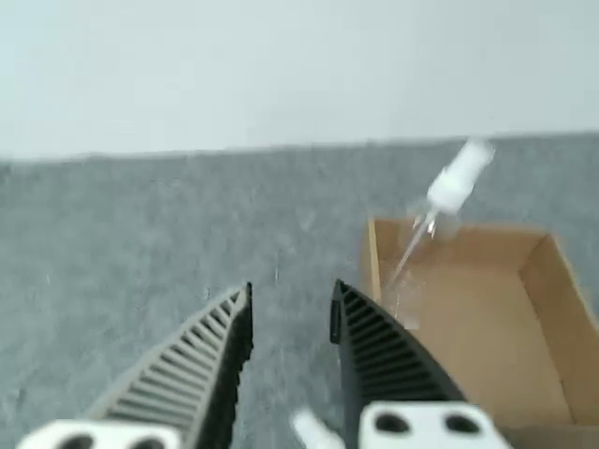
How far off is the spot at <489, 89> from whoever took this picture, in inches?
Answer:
15.8
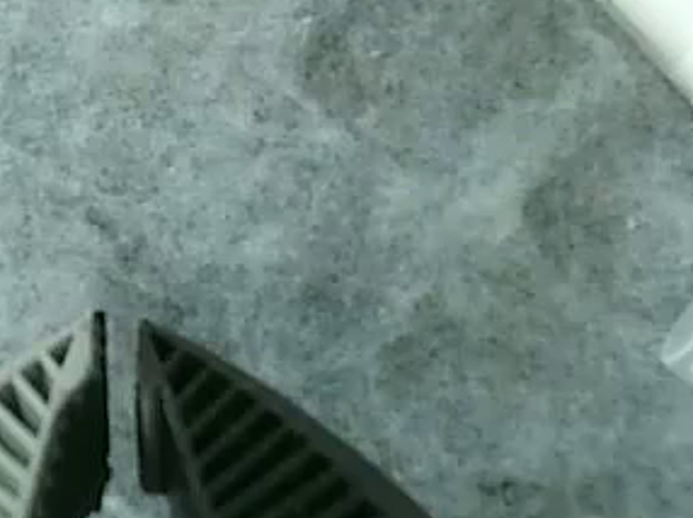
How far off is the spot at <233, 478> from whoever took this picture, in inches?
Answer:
4.2
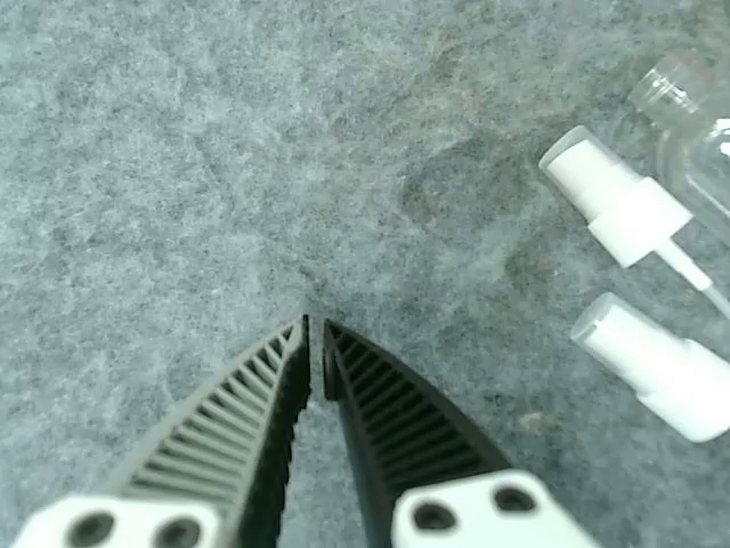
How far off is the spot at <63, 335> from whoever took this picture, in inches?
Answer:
5.7
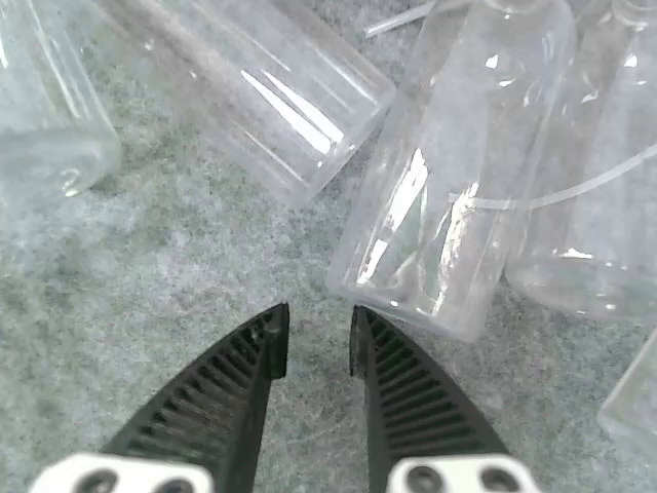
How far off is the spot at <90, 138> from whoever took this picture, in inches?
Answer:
5.3
